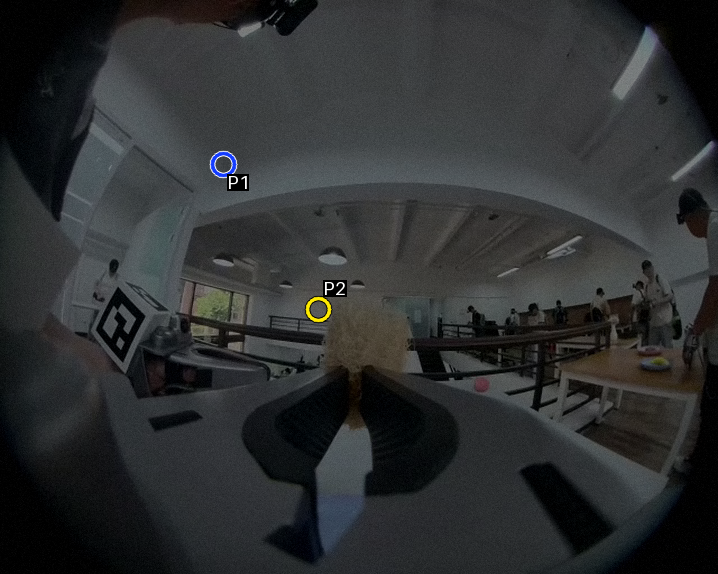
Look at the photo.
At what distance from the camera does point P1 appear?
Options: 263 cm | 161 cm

161 cm

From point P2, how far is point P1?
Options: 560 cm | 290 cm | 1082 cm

560 cm

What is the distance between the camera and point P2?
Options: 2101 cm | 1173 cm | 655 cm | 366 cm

655 cm

